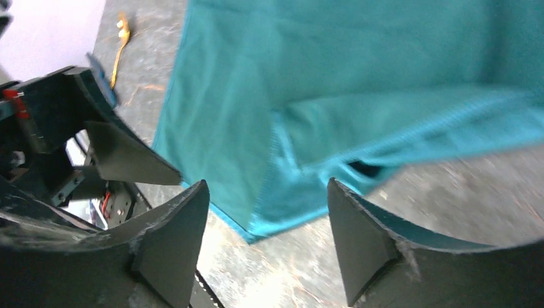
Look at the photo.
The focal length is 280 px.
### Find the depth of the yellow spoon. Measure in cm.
Approx. 47.7 cm.

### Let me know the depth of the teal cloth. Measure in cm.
Approx. 29.9 cm.

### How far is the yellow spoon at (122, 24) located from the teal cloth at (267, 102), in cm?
Approx. 35.3 cm.

